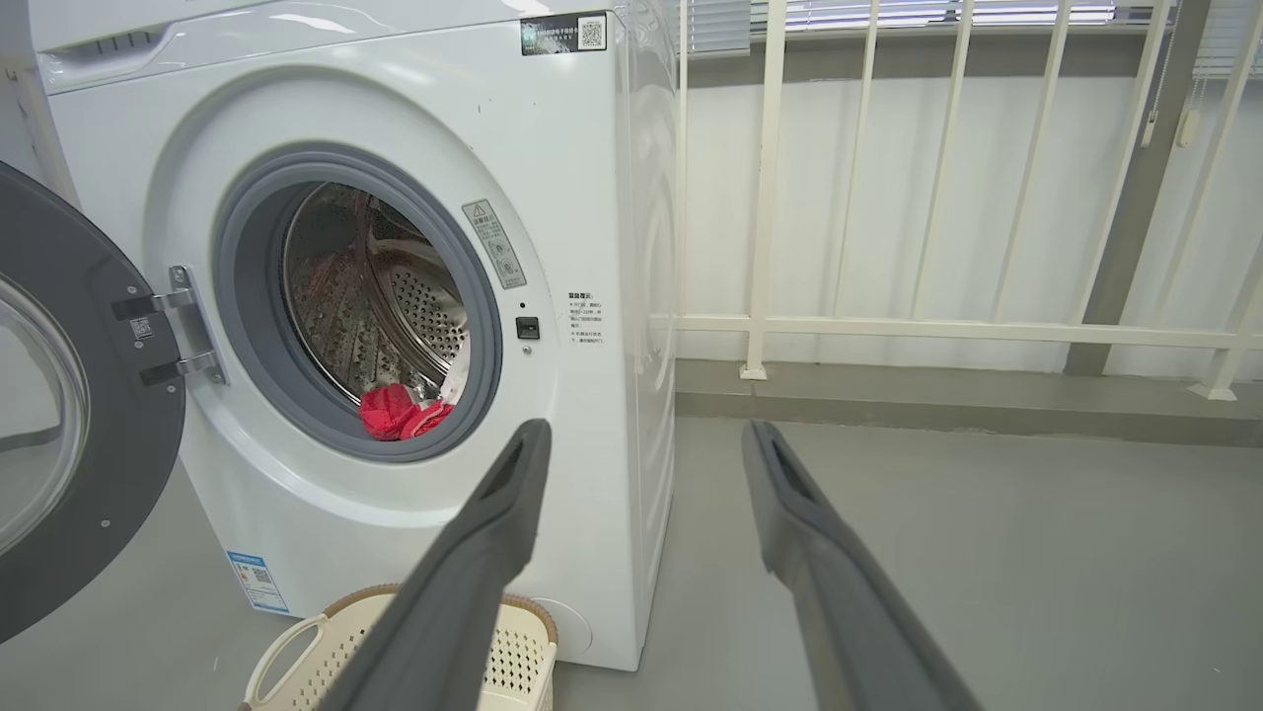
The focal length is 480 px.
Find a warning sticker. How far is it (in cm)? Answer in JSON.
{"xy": [480, 213], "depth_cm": 43.7}
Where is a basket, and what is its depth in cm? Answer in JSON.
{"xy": [515, 677], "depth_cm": 60.7}
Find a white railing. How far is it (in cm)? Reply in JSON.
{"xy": [756, 324], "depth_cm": 138.2}
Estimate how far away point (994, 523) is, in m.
0.89
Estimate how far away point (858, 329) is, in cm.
132.5
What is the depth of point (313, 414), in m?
0.58
